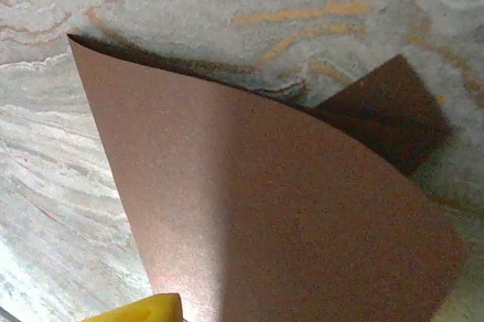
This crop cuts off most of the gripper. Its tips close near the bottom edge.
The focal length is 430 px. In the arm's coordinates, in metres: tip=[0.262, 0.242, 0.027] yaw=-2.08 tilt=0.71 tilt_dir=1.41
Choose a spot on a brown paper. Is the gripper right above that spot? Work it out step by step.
Brown paper: at (310, 263)
Where the gripper would land: (249, 302)
Gap right in the image ~ 0.013 m
Gap up in the image ~ 0.024 m
Image right, in the arm's axes = (cos(yaw), sin(yaw)) = (cos(-2.08), sin(-2.08)) = (-0.487, -0.873)
Image up, in the arm's axes = (-sin(yaw), cos(yaw)) = (0.873, -0.487)
Move = gap right * image right + gap up * image up = 0.013 * (-0.487, -0.873) + 0.024 * (0.873, -0.487) = (0.015, -0.023) m
Target = tip + move = (0.262, 0.242) + (0.015, -0.023) = (0.277, 0.219) m
Distance to move = sqrt(0.015**2 + (-0.023)**2) = 0.027 m
Lined up (within 0.02 m)? 0.027 >= 0.02, so no
